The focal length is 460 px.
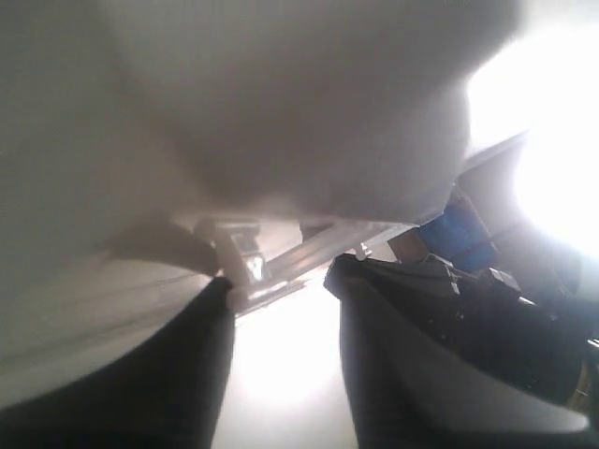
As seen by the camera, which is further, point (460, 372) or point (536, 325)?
point (536, 325)

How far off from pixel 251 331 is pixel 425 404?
45.6 centimetres

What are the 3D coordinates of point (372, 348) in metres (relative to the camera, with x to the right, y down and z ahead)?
(0.014, 0.028, 0.089)

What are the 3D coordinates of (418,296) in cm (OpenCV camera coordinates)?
(7.3, 5.6, 28.0)

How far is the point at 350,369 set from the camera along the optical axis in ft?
0.354

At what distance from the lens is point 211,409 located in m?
0.092

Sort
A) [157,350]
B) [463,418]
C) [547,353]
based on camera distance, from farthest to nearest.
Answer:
1. [547,353]
2. [157,350]
3. [463,418]

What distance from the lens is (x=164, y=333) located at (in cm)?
8.6

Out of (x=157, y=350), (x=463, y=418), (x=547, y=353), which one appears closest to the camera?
(x=463, y=418)

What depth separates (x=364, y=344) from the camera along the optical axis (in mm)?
95

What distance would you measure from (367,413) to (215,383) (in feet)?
0.103

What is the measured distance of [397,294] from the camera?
11.13 inches

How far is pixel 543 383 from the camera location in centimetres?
25.3

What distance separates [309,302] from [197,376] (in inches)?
25.28

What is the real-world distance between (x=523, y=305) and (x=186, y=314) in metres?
0.237

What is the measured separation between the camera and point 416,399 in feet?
0.205

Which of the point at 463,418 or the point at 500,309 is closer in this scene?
the point at 463,418

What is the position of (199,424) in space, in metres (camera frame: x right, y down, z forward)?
(-0.016, 0.037, 0.078)

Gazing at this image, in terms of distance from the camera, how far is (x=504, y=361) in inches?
10.23

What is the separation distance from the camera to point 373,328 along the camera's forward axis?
89mm

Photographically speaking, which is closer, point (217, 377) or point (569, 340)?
point (217, 377)

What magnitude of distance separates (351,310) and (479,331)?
0.632 ft
